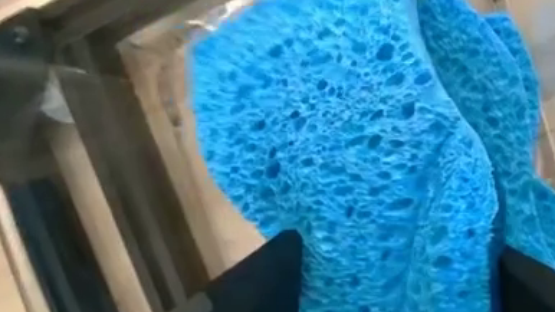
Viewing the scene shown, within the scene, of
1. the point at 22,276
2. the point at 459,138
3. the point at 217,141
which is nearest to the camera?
the point at 459,138

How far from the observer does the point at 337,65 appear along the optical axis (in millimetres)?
97

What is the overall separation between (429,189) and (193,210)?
0.140m

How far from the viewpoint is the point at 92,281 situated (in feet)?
0.726

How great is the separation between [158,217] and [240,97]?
0.382 ft

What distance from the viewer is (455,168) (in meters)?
0.086

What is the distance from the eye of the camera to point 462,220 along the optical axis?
8.4cm

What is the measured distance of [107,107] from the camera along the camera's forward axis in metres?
0.211

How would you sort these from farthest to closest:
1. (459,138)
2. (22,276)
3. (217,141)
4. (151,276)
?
(22,276)
(151,276)
(217,141)
(459,138)

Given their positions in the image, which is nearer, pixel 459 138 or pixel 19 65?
pixel 459 138

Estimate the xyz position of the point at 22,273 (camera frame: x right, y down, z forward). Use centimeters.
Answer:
(-11.4, 5.4, 22.6)

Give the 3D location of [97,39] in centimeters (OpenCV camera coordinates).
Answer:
(-7.2, -4.7, 20.5)

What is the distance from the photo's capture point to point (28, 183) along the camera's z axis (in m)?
0.220

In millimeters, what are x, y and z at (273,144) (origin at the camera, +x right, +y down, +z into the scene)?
(0, -2, 102)

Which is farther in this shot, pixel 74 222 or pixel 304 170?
pixel 74 222

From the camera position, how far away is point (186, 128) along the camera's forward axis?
209mm

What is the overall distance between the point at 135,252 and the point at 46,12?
10.1cm

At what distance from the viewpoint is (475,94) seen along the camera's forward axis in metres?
0.108

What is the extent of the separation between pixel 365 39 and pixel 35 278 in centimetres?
19.3

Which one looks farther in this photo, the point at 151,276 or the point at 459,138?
the point at 151,276

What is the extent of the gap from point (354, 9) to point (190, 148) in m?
0.127

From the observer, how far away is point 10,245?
0.743 ft

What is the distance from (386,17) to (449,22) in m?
0.028
